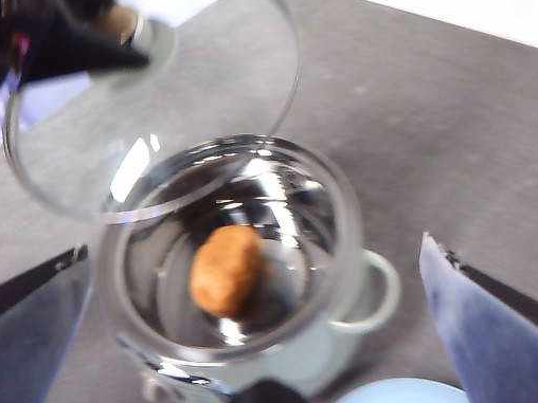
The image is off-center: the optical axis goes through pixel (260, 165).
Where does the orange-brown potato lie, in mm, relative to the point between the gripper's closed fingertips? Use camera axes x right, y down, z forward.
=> (-30, 63, 300)
